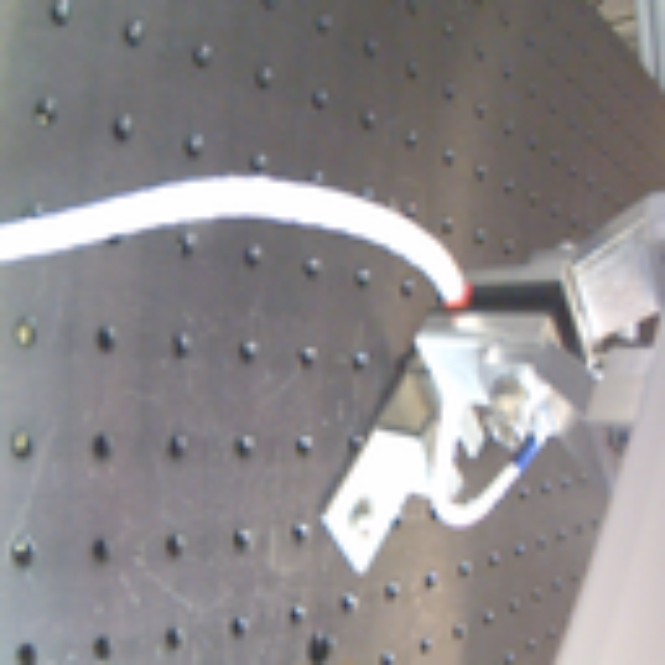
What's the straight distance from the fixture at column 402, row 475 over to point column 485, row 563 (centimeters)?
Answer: About 8.2 centimeters.
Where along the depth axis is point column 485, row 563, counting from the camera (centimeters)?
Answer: About 27.2 centimeters.
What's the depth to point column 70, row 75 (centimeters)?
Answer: About 15.0 centimeters.
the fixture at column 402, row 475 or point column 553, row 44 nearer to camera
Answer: The fixture at column 402, row 475.
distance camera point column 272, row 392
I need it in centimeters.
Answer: About 19.5 centimeters.
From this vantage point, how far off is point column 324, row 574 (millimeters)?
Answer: About 209 millimeters.
